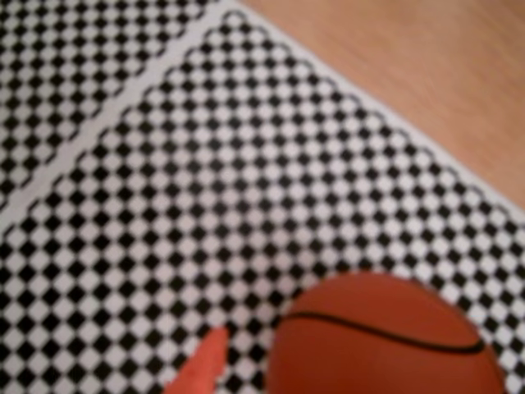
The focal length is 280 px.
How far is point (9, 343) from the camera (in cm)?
10.6
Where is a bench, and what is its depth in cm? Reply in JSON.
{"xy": [426, 74], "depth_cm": 13.9}
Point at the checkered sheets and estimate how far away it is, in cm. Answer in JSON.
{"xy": [165, 181], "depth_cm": 12.2}
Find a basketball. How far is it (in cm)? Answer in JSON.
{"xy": [385, 340], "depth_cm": 6.0}
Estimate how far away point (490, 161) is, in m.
0.13
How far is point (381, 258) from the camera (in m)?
0.12
